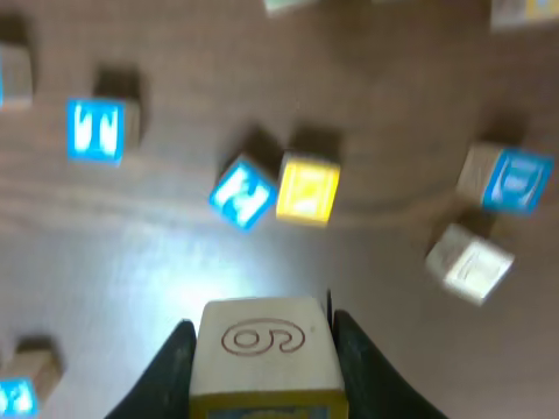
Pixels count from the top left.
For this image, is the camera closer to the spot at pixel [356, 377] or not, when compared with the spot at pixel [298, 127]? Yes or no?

yes

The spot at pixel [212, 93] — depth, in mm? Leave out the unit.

221

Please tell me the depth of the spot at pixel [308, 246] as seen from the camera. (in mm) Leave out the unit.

256

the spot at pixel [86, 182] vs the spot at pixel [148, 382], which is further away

spot at pixel [86, 182]

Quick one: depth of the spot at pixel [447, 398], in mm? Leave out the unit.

305

